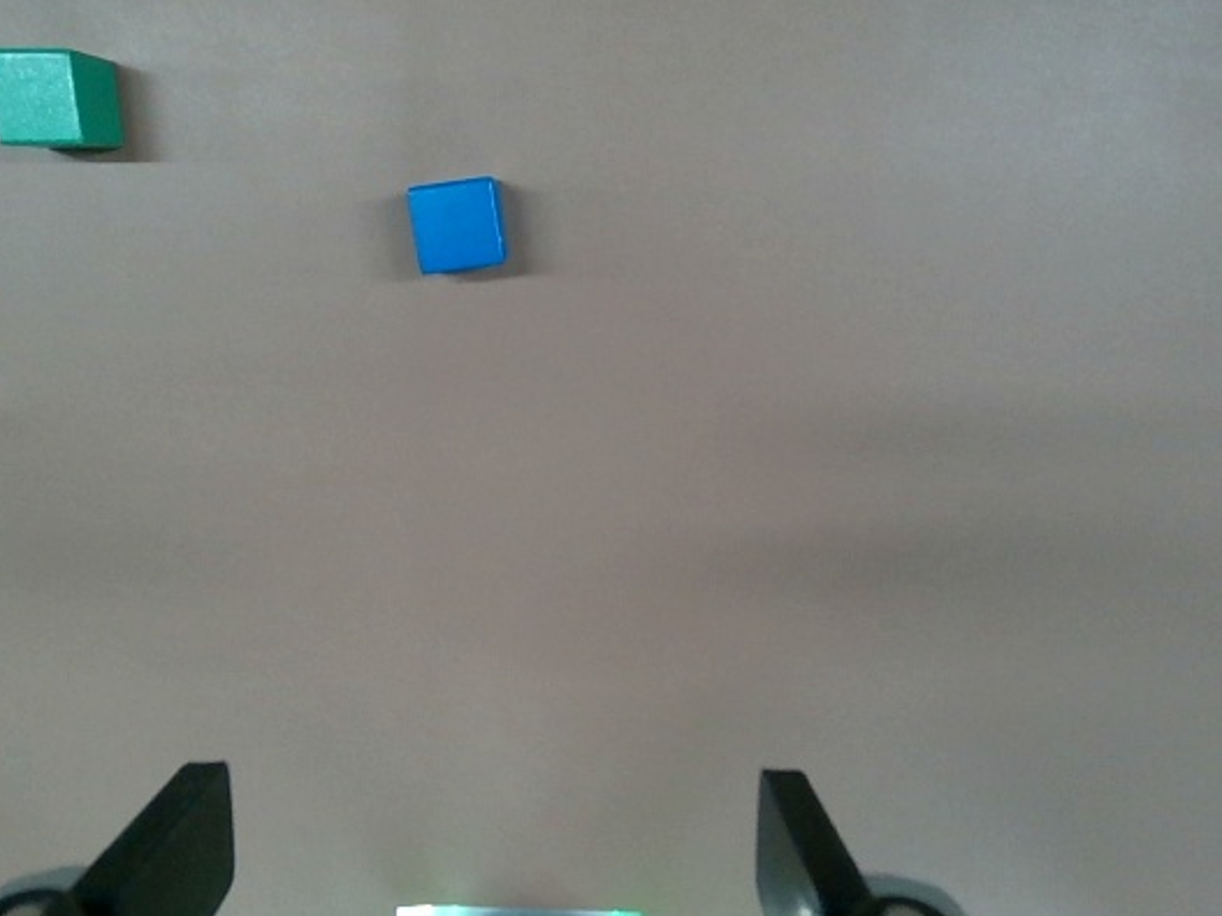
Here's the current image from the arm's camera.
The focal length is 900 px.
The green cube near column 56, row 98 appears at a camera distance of 49.1 cm.
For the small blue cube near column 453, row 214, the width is 5.1 cm.
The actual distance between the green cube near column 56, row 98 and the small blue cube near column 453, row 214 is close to 22.6 cm.
